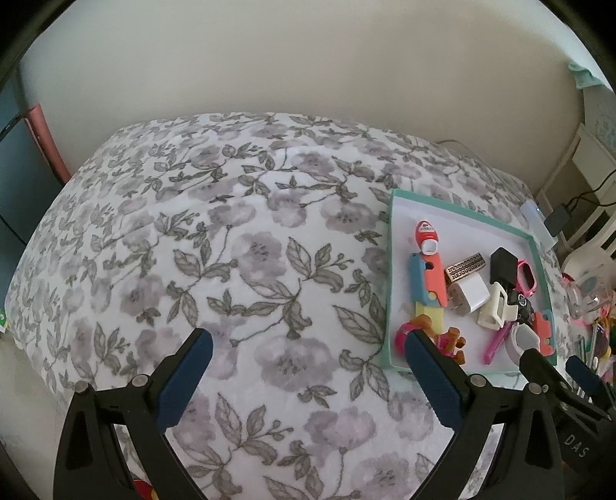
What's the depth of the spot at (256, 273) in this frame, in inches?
10.6 in

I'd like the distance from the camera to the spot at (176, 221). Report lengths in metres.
0.302 m

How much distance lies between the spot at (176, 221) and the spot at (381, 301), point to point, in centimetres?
29.6 cm

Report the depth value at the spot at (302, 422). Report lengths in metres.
0.190 m

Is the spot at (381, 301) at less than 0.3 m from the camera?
yes

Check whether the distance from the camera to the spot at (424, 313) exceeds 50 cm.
no

